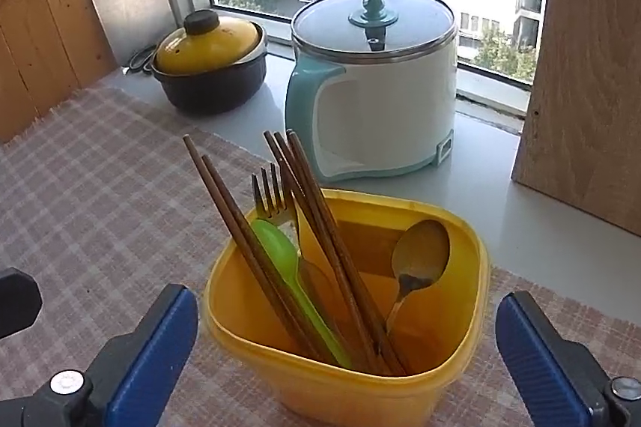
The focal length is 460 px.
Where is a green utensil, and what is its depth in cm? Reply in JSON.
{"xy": [282, 252], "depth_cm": 27.0}
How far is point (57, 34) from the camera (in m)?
0.647
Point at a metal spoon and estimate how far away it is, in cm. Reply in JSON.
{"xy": [423, 248], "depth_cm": 27.6}
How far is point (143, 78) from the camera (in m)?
0.722
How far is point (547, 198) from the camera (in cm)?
45.0
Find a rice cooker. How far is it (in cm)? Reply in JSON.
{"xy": [369, 103], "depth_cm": 42.2}
